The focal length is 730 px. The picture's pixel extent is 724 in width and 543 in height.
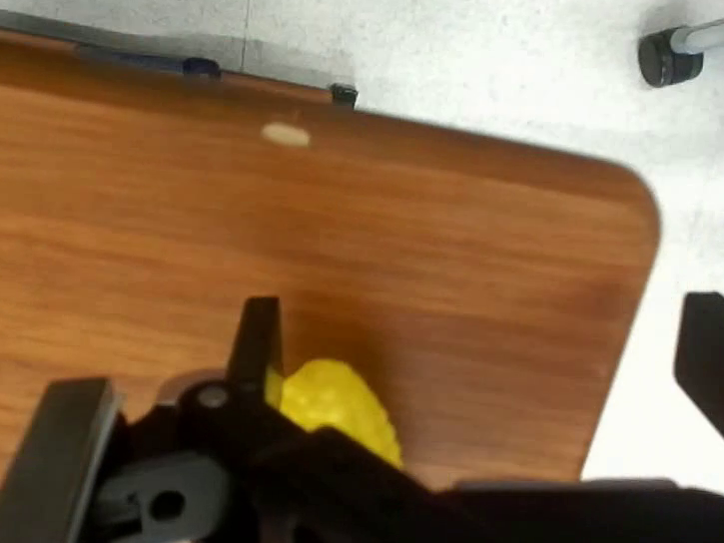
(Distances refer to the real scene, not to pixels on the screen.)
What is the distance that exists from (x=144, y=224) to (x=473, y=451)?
9.7 cm

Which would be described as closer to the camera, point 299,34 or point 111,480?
point 111,480

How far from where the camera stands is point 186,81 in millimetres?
159

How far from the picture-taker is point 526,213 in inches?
6.51

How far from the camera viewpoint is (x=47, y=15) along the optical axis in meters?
0.892

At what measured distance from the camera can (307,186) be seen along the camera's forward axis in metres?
0.160

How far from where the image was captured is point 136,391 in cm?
17.7

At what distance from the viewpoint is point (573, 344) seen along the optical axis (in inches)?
6.97

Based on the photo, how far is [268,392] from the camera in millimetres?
128

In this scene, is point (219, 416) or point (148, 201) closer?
point (219, 416)

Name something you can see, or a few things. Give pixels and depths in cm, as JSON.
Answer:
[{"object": "maize", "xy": [337, 407], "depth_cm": 16.0}]

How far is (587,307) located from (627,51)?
0.845 meters

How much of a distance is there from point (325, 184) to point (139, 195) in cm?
4.1

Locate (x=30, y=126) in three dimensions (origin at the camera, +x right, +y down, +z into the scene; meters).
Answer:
(-0.071, -0.031, 0.155)

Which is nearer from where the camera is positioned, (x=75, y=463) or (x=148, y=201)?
(x=75, y=463)

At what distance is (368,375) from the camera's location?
0.582 ft

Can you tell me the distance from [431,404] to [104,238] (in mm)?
87

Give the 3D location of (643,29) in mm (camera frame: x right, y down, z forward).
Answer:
(352, -303, 909)
